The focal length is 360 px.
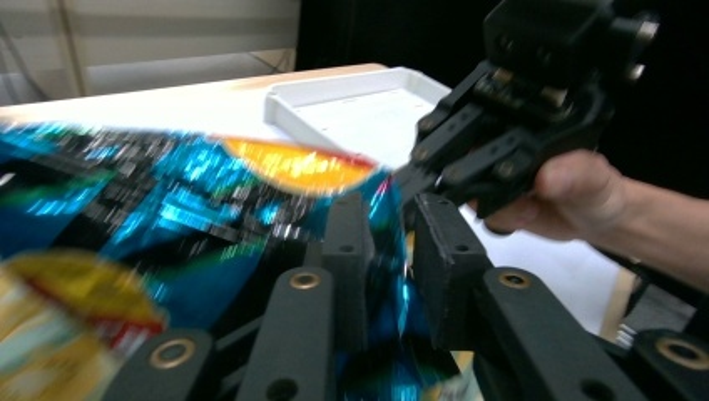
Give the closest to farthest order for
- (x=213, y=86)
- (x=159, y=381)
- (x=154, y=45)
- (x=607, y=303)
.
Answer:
1. (x=159, y=381)
2. (x=607, y=303)
3. (x=213, y=86)
4. (x=154, y=45)

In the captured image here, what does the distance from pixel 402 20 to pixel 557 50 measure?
1378 millimetres

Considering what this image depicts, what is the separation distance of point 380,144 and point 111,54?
4.216 ft

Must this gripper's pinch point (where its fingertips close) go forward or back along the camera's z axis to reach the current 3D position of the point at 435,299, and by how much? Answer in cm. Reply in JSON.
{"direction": "back", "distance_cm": 2.7}

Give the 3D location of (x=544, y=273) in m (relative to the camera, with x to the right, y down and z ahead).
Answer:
(0.192, 0.073, 0.365)

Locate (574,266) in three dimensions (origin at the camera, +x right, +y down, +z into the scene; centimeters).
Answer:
(23.6, 7.1, 38.8)

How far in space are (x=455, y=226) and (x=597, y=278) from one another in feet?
1.245

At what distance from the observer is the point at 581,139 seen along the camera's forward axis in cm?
17.5

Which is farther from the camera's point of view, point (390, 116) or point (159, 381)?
point (390, 116)

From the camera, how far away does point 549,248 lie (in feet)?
1.314

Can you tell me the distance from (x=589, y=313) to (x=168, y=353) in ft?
1.255

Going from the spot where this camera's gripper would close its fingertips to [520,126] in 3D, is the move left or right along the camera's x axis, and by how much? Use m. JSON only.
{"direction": "right", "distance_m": 0.075}

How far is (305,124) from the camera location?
409 millimetres

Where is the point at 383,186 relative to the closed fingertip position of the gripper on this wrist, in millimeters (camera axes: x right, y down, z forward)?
(4, -14, 51)

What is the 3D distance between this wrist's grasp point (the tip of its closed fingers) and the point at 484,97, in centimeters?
12.3

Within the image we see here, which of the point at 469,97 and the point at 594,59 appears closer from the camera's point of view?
the point at 594,59

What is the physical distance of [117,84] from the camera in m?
1.377

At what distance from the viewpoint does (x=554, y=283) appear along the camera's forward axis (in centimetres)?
35.7

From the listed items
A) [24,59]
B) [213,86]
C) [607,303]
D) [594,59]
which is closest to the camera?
[594,59]

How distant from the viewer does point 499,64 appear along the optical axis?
7.64 inches

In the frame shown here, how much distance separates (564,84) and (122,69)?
1608mm

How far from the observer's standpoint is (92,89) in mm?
1310

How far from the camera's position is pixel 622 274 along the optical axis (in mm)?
399

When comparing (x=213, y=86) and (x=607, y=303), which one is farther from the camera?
(x=213, y=86)

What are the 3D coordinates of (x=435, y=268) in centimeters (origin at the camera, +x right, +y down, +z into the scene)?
(1.9, 1.6, 8.6)

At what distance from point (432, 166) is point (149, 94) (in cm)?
40.1

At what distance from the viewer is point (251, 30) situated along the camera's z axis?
170.1 cm
